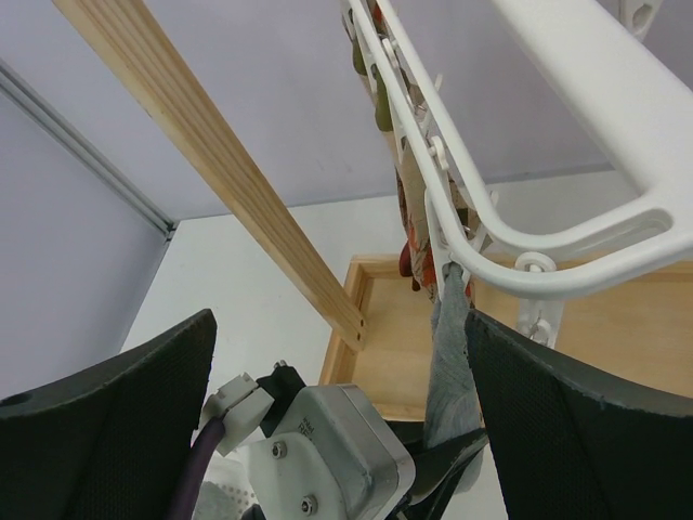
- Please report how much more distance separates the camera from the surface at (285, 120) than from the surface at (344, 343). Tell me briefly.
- By about 10.1 cm.
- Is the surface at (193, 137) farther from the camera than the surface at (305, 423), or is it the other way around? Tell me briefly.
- The surface at (193, 137) sits farther back.
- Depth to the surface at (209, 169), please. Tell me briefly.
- 33.9 cm from the camera.
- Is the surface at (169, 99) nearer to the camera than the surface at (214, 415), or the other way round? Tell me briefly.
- That's the surface at (214, 415).
